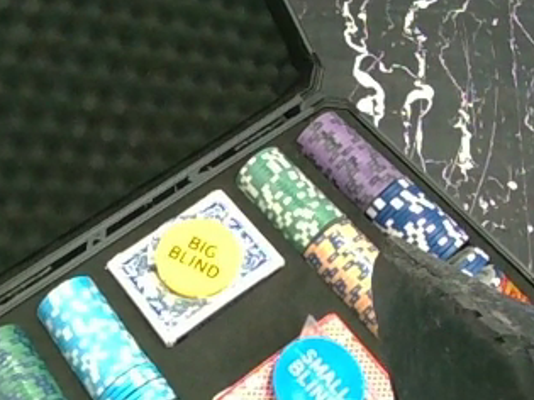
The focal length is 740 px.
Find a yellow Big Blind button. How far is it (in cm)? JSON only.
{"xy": [199, 248], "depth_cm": 44.2}
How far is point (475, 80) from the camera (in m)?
0.60
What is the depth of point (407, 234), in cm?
45.7
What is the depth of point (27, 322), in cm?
44.2
